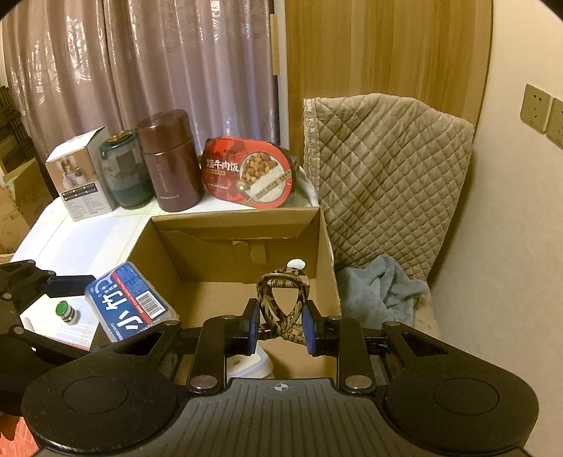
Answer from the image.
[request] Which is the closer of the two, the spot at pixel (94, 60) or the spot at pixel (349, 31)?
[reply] spot at pixel (349, 31)
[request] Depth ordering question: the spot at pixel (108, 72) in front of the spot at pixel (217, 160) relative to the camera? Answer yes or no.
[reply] no
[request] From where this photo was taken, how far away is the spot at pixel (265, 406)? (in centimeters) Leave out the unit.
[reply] 4.9
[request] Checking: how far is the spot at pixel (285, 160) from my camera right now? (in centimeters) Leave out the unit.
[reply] 43.8
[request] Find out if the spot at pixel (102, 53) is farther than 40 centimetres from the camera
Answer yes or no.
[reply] yes
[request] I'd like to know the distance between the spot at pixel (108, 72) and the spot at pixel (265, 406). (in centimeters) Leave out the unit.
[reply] 162.5
